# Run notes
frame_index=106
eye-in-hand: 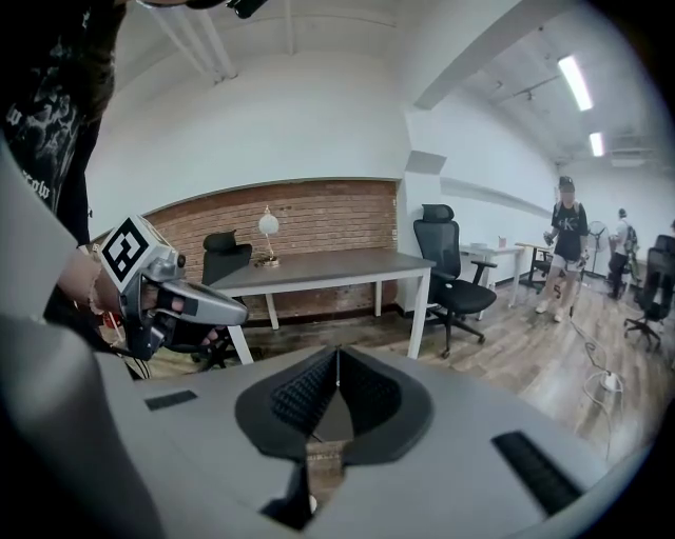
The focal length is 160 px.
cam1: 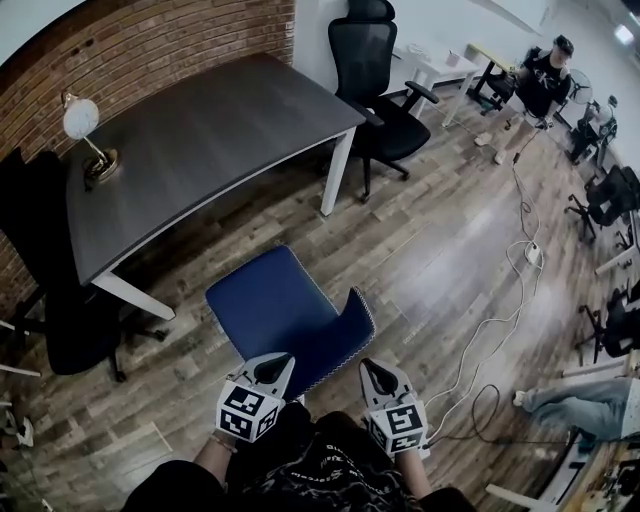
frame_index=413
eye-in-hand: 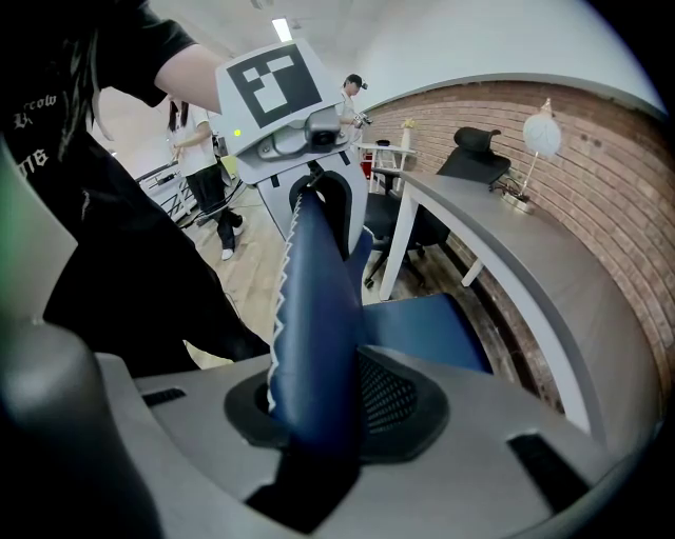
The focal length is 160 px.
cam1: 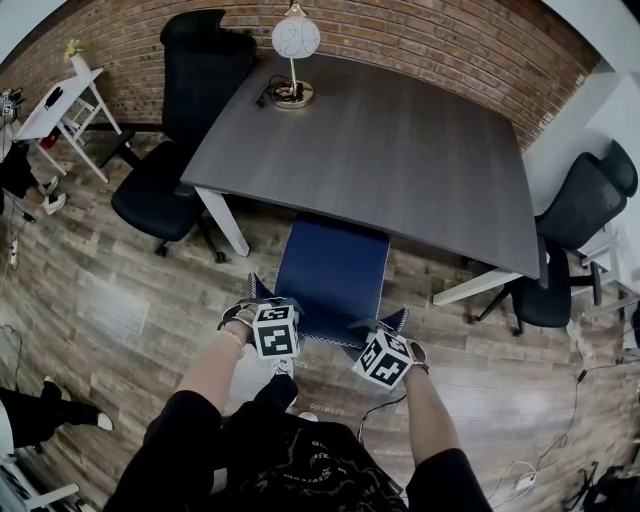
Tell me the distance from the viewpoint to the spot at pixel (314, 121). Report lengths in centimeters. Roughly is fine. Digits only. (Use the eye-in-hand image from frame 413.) 10
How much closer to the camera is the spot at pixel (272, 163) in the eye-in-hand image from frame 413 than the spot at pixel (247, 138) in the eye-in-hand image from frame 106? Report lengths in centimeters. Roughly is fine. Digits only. 91
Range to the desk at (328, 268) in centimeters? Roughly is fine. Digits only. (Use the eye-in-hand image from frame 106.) 85
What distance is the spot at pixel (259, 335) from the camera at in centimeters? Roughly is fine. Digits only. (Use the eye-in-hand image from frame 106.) 141
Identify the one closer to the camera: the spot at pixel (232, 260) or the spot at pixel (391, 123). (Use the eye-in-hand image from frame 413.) spot at pixel (232, 260)
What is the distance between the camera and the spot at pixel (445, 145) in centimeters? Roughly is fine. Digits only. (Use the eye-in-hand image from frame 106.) 105
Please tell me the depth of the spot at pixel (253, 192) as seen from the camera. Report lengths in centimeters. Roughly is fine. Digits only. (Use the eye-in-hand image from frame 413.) 266
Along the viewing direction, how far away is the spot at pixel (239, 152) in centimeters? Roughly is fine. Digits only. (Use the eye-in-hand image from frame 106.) 106
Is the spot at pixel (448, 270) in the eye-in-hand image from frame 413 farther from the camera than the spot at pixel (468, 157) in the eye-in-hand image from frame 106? No.
